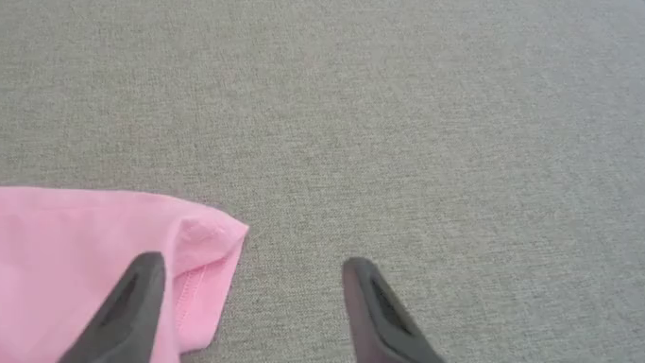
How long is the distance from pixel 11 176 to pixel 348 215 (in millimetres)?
152

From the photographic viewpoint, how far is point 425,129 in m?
0.25

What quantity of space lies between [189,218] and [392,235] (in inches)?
3.41

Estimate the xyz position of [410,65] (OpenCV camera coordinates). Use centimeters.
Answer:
(4.8, -6.5, 28.5)

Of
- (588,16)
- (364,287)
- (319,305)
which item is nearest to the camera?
(364,287)

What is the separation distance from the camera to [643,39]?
0.36 meters

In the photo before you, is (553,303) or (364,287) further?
(553,303)

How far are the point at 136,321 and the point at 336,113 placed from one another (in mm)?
184

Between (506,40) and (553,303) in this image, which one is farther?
(506,40)

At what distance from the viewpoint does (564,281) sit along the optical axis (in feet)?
0.69

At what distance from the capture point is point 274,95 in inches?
9.83

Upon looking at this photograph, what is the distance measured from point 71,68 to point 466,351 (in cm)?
23.5

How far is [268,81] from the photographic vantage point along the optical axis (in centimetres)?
25.6

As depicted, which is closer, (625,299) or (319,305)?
(319,305)

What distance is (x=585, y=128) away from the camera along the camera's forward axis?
0.28 m

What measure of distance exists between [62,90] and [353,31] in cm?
17.3

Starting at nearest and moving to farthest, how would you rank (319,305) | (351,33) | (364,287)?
(364,287) < (319,305) < (351,33)

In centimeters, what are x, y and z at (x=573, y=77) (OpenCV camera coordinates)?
(14.5, -6.0, 30.8)

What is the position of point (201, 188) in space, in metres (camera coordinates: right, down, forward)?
(-0.053, 0.003, 0.204)

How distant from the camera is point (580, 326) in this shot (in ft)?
0.65

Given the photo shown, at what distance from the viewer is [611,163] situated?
0.862ft

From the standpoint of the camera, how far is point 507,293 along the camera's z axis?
0.20 metres

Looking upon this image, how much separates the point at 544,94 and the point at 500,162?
0.226 feet
